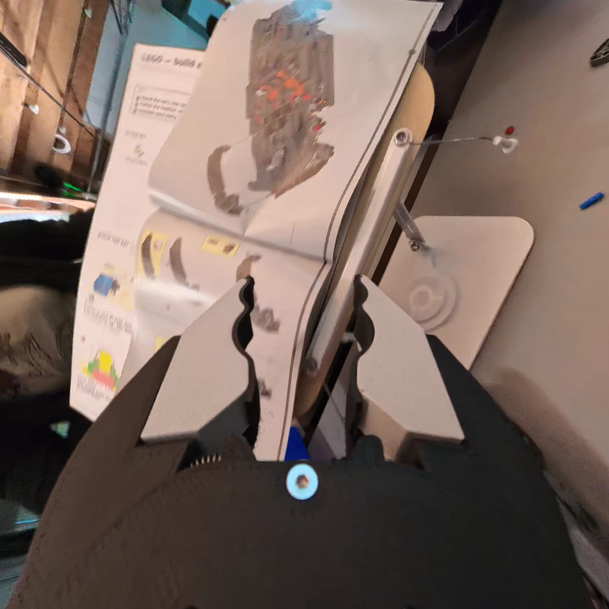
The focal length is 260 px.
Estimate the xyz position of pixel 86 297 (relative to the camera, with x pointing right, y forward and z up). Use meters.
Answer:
(-0.255, 0.300, 0.009)

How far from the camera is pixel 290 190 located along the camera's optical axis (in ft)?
0.70

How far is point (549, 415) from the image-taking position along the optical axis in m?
0.22

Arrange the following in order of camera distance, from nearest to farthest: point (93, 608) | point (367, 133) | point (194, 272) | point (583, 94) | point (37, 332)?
point (93, 608) → point (367, 133) → point (194, 272) → point (583, 94) → point (37, 332)

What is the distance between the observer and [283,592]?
37 mm

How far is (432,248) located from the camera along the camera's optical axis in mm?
347

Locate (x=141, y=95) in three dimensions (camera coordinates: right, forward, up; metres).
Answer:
(-0.174, 0.274, 0.224)

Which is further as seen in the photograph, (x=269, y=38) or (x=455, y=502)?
(x=269, y=38)

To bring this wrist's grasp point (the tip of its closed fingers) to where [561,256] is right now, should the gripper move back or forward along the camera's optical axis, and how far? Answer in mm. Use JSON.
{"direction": "forward", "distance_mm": 84}

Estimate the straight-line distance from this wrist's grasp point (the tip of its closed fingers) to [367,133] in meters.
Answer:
0.14

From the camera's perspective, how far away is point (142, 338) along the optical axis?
266 mm

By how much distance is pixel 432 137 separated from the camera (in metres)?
0.40

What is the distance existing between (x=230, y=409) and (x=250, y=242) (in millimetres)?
180

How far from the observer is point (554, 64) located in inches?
11.07

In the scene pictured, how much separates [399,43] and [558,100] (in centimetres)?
19.9

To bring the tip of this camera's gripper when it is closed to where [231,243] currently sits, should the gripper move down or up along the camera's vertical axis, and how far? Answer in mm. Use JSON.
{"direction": "up", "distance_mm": 38}

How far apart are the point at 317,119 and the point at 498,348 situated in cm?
27.5

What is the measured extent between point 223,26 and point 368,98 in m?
0.18

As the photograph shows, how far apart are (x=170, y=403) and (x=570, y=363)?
0.978 feet

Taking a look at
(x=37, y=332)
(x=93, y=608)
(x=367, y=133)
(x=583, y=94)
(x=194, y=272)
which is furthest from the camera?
(x=37, y=332)

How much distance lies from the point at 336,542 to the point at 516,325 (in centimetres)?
29.2

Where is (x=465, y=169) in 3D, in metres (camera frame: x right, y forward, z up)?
(0.214, 0.340, 0.180)

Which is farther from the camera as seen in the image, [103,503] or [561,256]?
[561,256]

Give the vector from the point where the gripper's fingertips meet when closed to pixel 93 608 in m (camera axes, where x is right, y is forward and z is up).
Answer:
(-0.030, -0.115, -0.059)

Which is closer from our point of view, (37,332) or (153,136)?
(153,136)

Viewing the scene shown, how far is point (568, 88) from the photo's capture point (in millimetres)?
265

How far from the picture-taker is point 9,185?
3.48 metres
